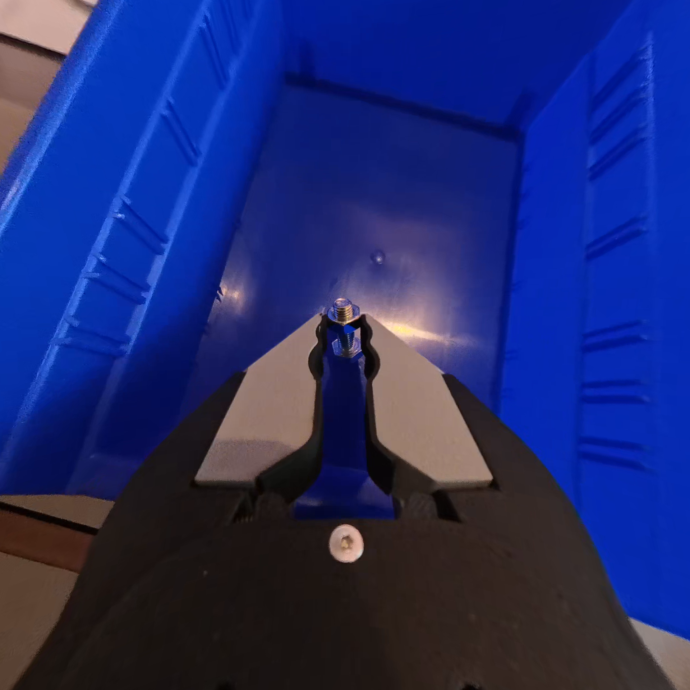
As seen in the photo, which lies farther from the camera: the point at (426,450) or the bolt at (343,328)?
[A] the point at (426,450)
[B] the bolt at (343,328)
[B]

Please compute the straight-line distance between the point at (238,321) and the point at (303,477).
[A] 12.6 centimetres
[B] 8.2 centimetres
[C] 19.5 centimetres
[A]

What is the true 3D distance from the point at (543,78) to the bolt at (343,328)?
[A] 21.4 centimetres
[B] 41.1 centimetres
[A]

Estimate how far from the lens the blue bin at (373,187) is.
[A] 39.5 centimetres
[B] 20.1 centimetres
[B]

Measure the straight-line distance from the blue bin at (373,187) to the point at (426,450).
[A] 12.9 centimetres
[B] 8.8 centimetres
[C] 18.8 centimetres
[C]

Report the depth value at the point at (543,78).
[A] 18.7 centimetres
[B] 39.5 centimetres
[A]

